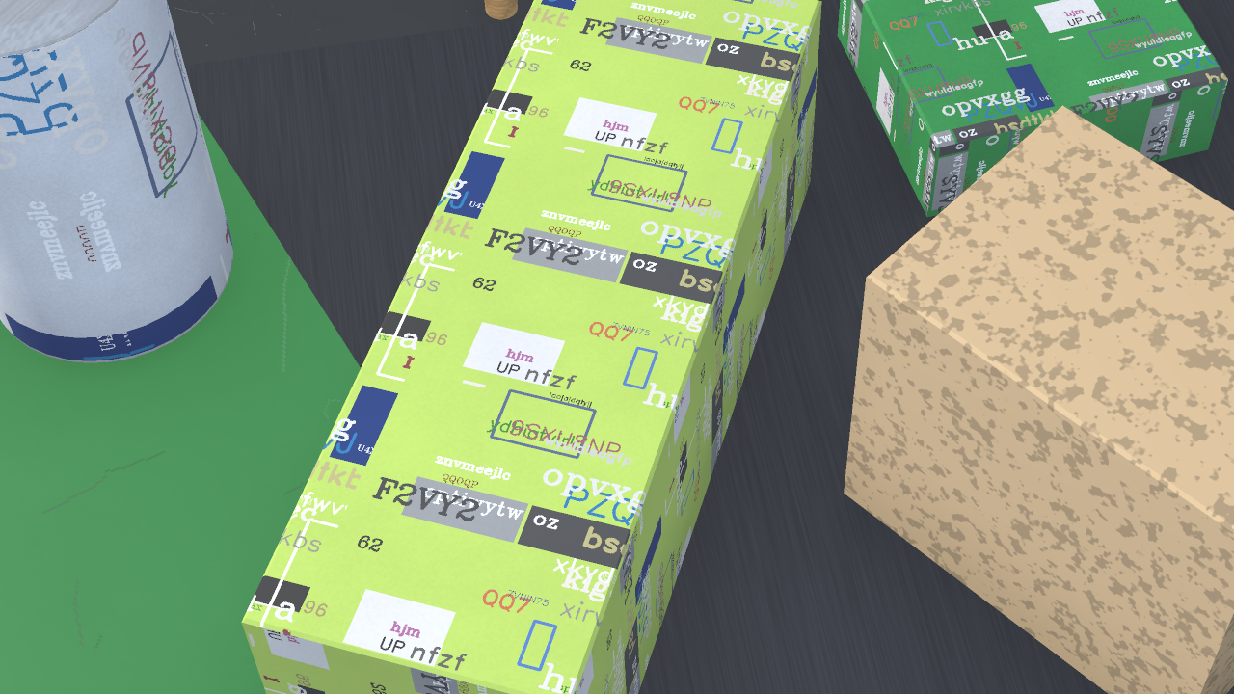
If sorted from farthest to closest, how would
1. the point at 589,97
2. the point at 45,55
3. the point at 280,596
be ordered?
the point at 589,97 > the point at 45,55 > the point at 280,596

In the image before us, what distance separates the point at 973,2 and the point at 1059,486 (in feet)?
0.612

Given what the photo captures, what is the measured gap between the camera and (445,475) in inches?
17.71

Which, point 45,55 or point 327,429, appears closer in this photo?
point 45,55

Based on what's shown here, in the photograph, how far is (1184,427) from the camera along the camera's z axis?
0.431 metres

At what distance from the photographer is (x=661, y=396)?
0.461 meters

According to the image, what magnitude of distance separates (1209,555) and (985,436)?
0.057 metres

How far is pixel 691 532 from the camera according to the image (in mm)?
520

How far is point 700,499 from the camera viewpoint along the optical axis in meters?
0.522

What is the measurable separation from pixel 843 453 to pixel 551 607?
13.0 cm

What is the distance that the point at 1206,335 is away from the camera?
44.5 cm

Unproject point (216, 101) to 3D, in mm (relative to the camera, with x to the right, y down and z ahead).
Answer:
(-118, -72, 617)

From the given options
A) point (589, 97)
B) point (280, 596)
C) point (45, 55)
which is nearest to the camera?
point (280, 596)

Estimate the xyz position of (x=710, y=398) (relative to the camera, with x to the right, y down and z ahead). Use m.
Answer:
(0.022, 0.012, 0.501)

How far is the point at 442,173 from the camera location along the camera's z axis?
23.52 inches

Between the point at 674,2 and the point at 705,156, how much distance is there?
0.175 ft

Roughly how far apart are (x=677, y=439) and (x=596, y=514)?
35mm

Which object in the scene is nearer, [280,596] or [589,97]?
[280,596]

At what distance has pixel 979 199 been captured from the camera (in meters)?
0.470

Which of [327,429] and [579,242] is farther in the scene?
[327,429]

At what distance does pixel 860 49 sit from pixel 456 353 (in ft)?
0.632

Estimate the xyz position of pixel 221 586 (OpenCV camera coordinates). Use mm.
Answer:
(-97, 59, 517)

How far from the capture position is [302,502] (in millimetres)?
447
